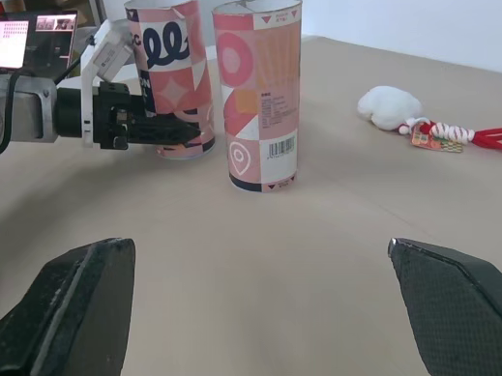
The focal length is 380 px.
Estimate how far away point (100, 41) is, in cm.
35.3
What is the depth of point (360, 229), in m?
0.293
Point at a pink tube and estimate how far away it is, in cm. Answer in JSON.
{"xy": [257, 31], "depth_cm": 27.8}
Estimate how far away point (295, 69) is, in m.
0.307
